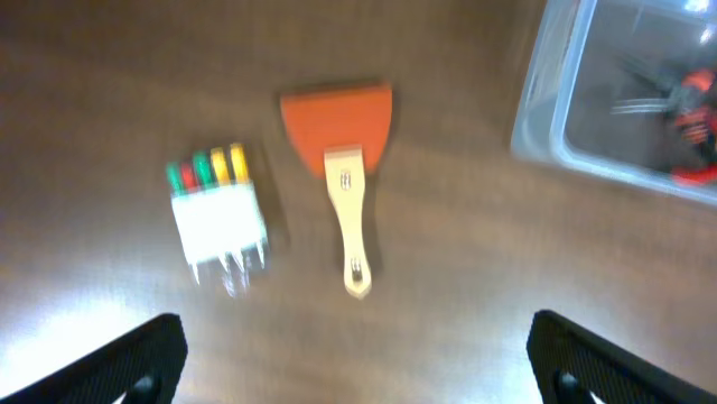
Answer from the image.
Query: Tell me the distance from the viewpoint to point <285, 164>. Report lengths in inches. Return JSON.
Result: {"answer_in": 13.3}
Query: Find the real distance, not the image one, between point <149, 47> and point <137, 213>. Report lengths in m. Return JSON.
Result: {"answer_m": 0.153}
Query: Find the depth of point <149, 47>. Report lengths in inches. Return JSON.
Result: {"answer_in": 12.9}
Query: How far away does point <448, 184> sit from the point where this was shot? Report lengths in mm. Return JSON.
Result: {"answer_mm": 341}
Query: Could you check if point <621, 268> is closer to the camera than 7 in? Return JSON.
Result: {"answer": false}
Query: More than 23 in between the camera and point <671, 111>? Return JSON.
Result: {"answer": false}
